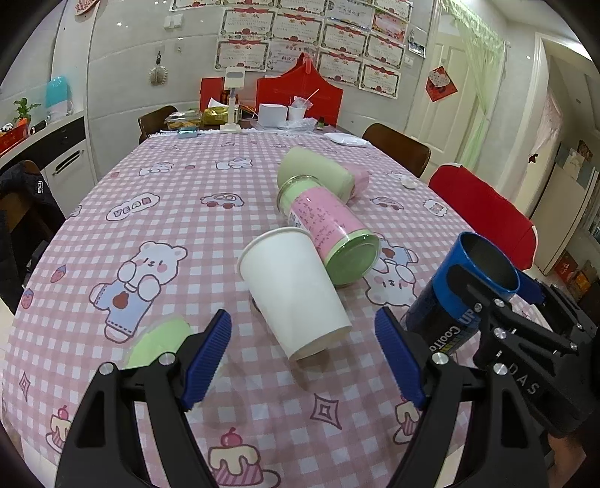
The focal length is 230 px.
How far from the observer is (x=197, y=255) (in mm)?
241

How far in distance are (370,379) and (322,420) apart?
0.178ft

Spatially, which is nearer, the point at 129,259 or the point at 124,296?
the point at 124,296

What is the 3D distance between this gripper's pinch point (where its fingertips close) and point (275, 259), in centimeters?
5.2

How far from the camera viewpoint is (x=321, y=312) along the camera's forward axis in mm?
151

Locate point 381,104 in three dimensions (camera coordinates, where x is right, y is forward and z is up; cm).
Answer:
(50.2, 119.1, 92.6)

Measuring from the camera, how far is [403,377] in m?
0.075

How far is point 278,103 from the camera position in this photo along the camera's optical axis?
0.919 m

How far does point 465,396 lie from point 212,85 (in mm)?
1217

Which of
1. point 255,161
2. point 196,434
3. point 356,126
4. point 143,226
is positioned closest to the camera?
point 196,434

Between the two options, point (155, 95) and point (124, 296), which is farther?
point (155, 95)

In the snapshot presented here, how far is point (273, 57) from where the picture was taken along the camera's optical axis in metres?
0.897

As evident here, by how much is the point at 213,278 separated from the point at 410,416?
0.226 metres

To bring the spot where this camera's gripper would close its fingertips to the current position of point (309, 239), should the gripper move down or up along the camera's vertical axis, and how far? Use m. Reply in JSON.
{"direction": "up", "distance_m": 0.044}

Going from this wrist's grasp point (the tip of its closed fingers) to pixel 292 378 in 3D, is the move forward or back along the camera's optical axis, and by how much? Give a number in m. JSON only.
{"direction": "forward", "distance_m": 0.030}

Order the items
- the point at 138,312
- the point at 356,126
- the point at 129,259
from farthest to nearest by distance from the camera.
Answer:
the point at 356,126 > the point at 129,259 > the point at 138,312

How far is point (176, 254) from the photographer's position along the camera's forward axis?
23.7 centimetres

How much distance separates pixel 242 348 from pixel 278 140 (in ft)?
2.080

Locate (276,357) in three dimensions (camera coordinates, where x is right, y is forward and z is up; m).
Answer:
(-0.020, 0.172, -0.086)

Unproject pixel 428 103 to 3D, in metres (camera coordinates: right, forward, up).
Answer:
(1.263, 1.723, 1.477)

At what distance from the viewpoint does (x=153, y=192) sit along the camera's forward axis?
13.00 inches

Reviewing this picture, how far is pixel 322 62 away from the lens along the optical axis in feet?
3.162

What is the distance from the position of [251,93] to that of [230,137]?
65.5cm

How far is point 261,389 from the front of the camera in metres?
0.149

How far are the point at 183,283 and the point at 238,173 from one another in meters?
0.282

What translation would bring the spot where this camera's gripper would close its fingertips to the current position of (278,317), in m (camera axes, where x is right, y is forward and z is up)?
(-0.016, 0.025, -0.011)

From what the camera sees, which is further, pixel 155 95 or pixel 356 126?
pixel 356 126
